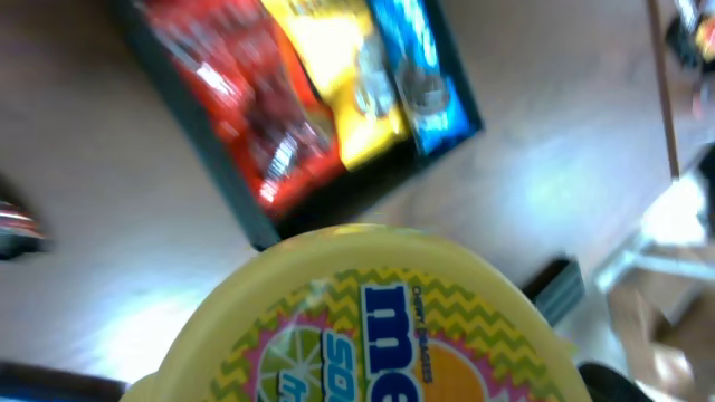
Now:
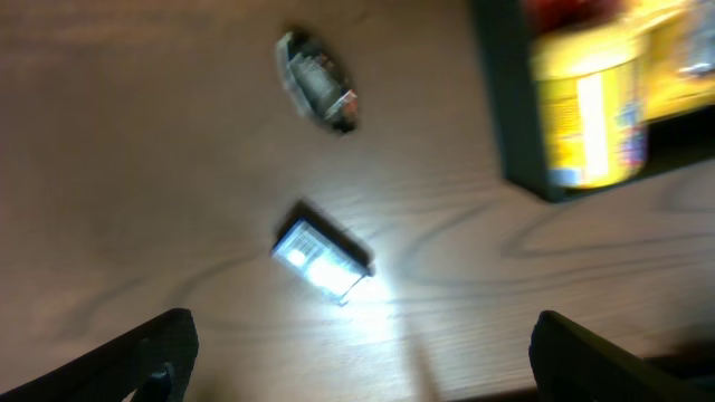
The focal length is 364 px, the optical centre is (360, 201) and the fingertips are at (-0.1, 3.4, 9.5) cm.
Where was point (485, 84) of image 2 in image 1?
[195, 152]
